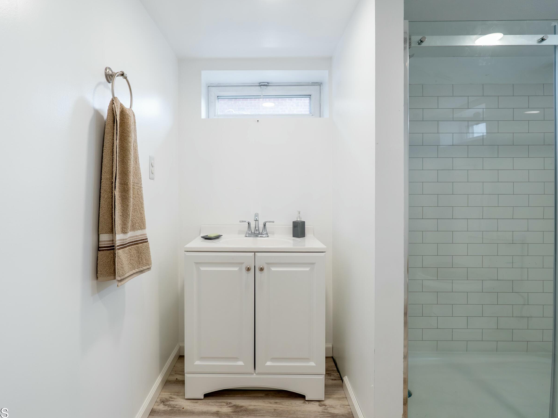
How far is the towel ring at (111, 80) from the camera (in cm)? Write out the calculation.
Edges: (106, 67), (131, 108)
Real size ≈ 18.1 cm
Size in pixels = √((131 − 106)² + (108 − 67)²) = 48 px
Focal length ≈ 310 px
Distance = focal length × real size / size in pixels = 310 × 18.1 / 48 = 116.9 cm
